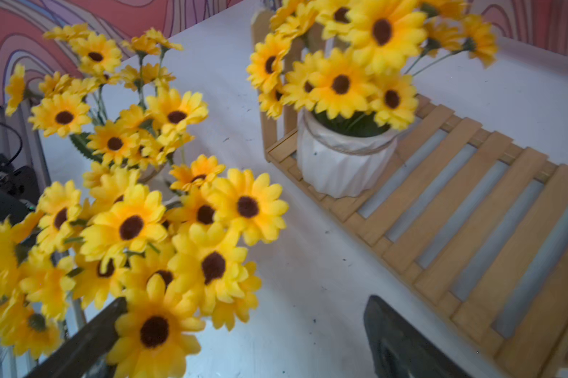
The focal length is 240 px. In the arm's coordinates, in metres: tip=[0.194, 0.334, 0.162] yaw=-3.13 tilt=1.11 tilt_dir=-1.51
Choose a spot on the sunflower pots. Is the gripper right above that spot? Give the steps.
Sunflower pots: pixel (343, 165)
Going straight down, the gripper lands at: (267, 342)
Error right in the image ≈ 0.074 m
Error up in the image ≈ 0.116 m
Image right, in the arm's axes = (cos(yaw), sin(yaw)) = (cos(-3.13), sin(-3.13)) = (-1.000, -0.012)
Image up, in the arm's axes = (-sin(yaw), cos(yaw)) = (0.012, -1.000)
Move = error right * image right + error up * image up = 0.074 * (-1.000, -0.012) + 0.116 * (0.012, -1.000) = (-0.073, -0.117) m
New position = tip + move = (0.194, 0.334) + (-0.073, -0.117) = (0.121, 0.217) m
Distance to move = sqrt((-0.073)^2 + (-0.117)^2) = 0.138 m
Lined up (within 0.02 m)? 0.138 >= 0.02, so no
